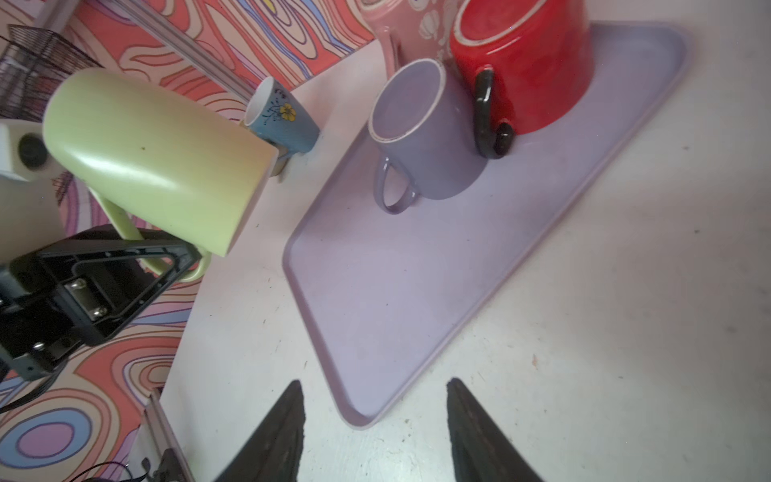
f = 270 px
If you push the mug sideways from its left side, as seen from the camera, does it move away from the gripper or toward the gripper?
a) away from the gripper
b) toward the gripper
b)
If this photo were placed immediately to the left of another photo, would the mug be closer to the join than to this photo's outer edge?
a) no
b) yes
a)
